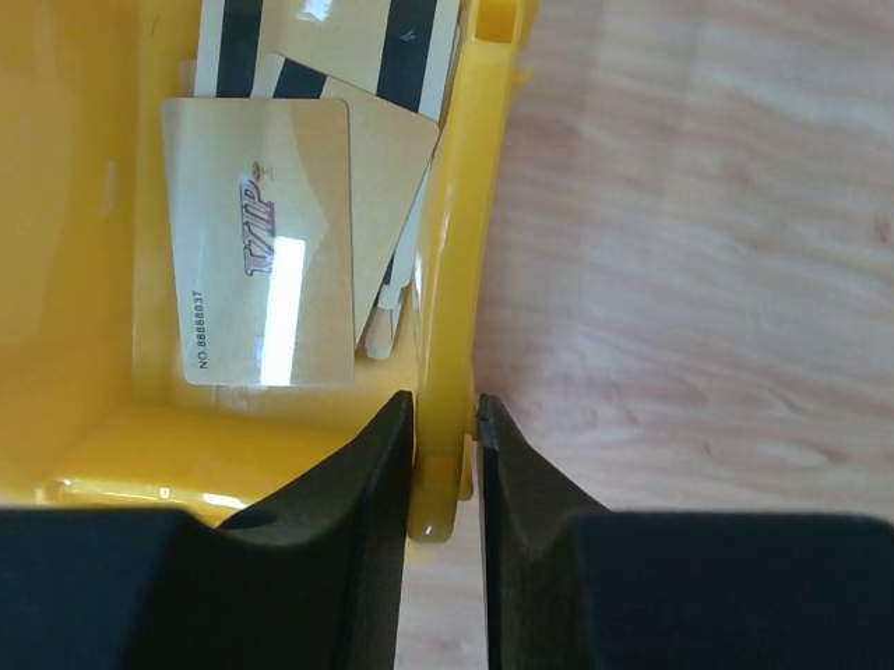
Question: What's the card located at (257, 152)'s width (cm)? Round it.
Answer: 5 cm

